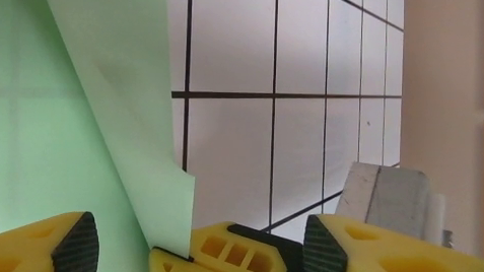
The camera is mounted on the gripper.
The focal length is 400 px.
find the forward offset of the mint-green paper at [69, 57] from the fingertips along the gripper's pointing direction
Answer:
About 3.5 in.
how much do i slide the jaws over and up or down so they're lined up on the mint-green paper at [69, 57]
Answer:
2.2 in left and 0.3 in up.
